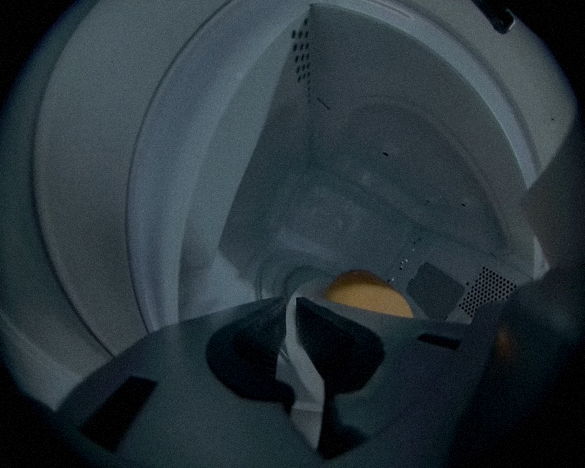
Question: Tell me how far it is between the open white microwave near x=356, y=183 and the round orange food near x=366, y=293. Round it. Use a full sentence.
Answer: The real-world distance between the open white microwave near x=356, y=183 and the round orange food near x=366, y=293 is approximately 20 centimetres.

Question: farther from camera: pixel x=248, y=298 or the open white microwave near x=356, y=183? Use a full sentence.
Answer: Comparing the open white microwave near x=356, y=183 and pixel x=248, y=298, the more distant object is the open white microwave near x=356, y=183.

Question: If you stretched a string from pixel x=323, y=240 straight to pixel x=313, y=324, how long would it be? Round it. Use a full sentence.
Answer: The distance from pixel x=323, y=240 to pixel x=313, y=324 is 23 centimetres.

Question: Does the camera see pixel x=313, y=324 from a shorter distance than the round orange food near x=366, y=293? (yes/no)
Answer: yes

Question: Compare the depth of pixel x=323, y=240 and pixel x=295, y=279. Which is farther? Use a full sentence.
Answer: From the camera's viewpoint, the farther of pixel x=323, y=240 and pixel x=295, y=279 is pixel x=323, y=240.

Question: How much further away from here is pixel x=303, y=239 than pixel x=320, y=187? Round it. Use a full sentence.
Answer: Behind pixel x=320, y=187, at a greater camera distance, sits pixel x=303, y=239, by 4 centimetres.

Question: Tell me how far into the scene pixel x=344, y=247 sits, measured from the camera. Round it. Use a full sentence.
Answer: In camera coordinates, pixel x=344, y=247 has a depth of 29 centimetres.

